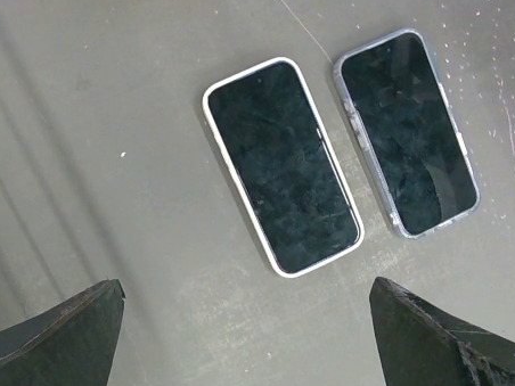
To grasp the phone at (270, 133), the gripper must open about 75mm.
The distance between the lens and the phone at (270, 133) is 320mm.
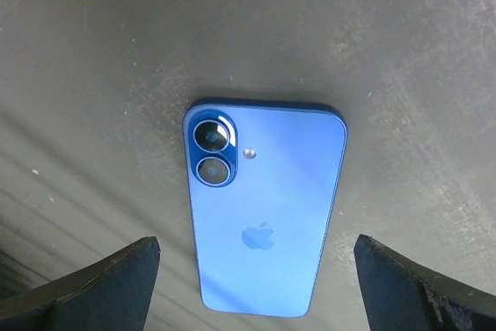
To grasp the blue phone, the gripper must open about 70mm.
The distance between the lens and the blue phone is 154mm.
